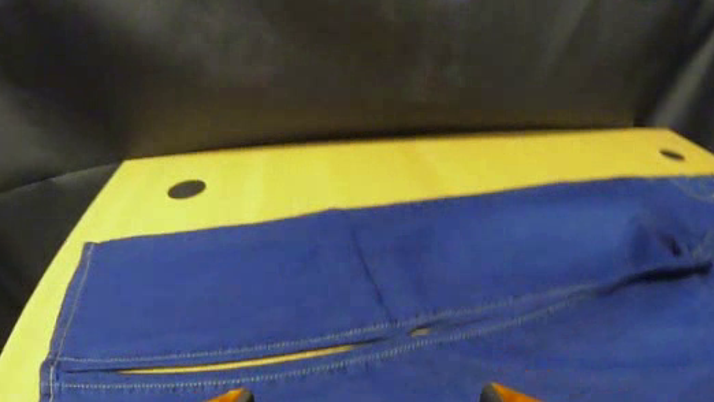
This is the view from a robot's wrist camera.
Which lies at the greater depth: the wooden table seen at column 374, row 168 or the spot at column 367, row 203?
wooden table seen at column 374, row 168

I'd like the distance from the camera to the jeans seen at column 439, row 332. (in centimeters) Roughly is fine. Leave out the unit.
31

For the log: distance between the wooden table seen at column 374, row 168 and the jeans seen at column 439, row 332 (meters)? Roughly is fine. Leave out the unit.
0.36

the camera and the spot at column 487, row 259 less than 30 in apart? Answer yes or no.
yes

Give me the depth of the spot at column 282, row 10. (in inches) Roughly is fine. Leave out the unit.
23

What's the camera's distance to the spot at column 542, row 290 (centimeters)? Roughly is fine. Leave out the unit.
35

